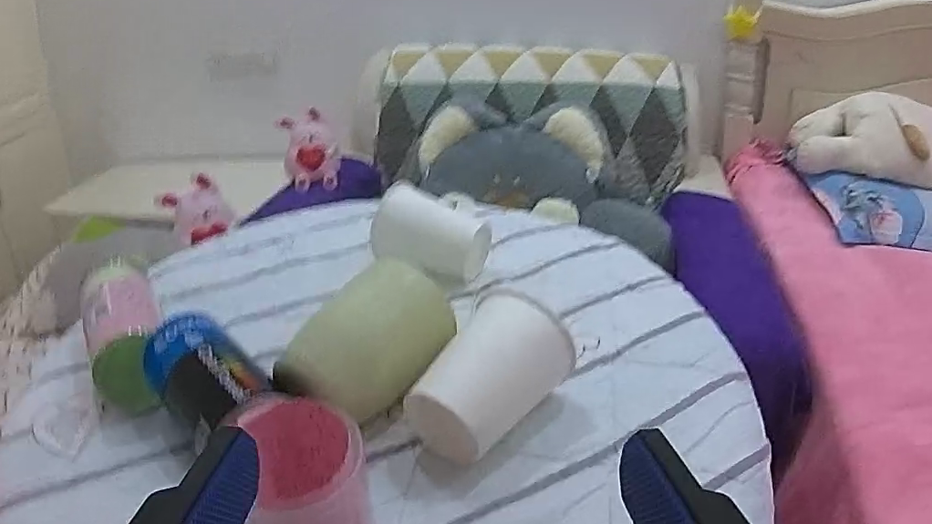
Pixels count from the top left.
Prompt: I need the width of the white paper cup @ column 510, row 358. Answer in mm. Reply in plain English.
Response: A grasp on the white paper cup @ column 510, row 358 requires a jaw opening of about 58 mm.

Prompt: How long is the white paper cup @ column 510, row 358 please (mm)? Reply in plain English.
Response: The estimated length of the white paper cup @ column 510, row 358 is 102 mm.

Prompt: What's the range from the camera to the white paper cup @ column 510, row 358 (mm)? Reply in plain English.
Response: The white paper cup @ column 510, row 358 has a depth from the camera of 300 mm.

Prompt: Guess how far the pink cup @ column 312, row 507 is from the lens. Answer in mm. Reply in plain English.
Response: From the lens, the pink cup @ column 312, row 507 is about 214 mm away.

